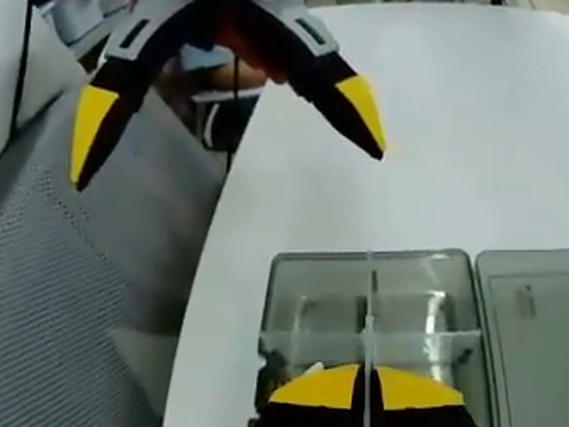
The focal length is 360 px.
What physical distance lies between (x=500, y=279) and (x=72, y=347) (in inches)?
11.08

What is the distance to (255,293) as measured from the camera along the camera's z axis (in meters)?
0.254

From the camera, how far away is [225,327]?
241mm

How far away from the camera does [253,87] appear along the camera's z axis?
0.812 meters

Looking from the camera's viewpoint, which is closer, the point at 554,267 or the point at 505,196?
the point at 554,267

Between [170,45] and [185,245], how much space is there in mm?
169

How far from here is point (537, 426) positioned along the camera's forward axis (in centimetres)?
12.4

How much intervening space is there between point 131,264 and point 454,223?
0.822 feet

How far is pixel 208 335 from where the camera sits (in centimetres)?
24.0

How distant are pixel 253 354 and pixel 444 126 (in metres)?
0.274

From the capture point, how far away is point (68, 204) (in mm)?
230

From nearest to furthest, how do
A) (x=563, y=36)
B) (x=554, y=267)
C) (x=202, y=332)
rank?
(x=554, y=267) → (x=202, y=332) → (x=563, y=36)

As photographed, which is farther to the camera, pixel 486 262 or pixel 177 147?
pixel 177 147

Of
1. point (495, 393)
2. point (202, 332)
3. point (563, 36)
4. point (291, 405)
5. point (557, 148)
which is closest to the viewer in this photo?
point (291, 405)

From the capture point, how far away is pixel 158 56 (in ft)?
0.611

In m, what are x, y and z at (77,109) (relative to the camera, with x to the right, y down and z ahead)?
(-0.167, -0.077, 0.241)

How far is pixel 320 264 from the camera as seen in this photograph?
0.208m

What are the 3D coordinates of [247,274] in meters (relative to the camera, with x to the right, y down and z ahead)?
(-0.029, 0.045, 0.266)

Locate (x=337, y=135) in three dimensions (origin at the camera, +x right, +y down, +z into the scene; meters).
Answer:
(0.051, -0.078, 0.350)

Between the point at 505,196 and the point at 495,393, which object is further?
the point at 505,196

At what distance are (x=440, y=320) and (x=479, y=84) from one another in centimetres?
31.1

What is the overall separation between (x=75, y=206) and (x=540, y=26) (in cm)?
73.6

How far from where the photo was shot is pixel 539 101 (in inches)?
12.75
